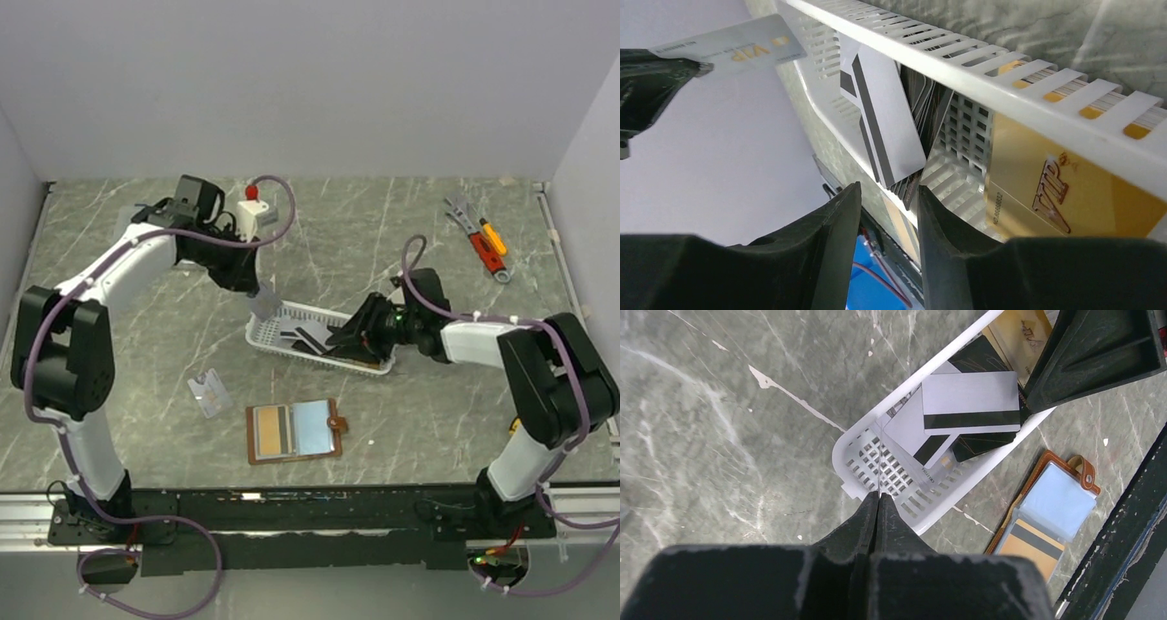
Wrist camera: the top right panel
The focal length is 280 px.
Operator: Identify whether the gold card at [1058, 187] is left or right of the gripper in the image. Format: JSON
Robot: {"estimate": "right"}
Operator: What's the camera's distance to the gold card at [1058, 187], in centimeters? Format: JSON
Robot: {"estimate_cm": 9.4}
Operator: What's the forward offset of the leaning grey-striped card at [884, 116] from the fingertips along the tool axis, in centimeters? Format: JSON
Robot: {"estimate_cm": 3.5}
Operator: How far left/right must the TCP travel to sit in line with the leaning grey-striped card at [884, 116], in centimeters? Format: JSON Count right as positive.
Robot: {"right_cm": -0.2}
